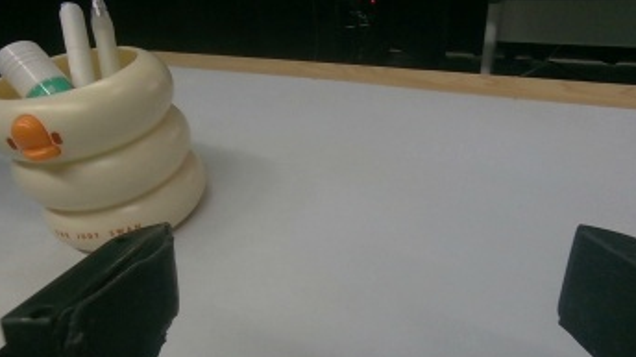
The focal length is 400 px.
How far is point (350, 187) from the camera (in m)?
0.274
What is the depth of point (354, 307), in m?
0.198
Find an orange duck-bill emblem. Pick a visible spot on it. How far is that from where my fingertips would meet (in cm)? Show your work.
Where the fingertips would meet: at (358, 241), depth ≈ 11.2 cm
Orange duck-bill emblem: at (34, 135), depth ≈ 18.7 cm
Forward = object depth − fingertip depth = 18.7 − 11.2 = 7.5 cm
Right of the fingertips ≈ -14.6 cm
Down from the fingertips ≈ -4.5 cm
Straight-line distance = √(forward² + right² + down²) = √(7.5² + (-14.6)² + (-4.5)²) = 17.0 cm
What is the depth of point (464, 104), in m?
0.348
